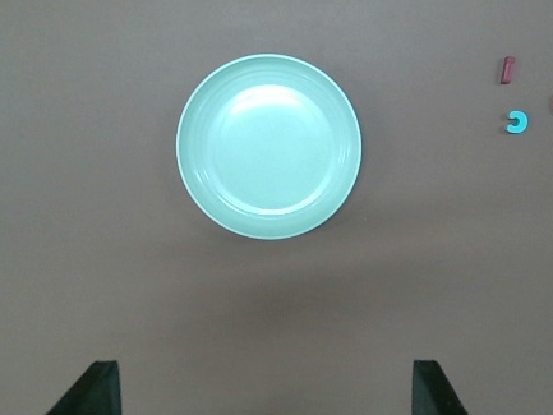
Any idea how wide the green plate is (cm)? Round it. 20
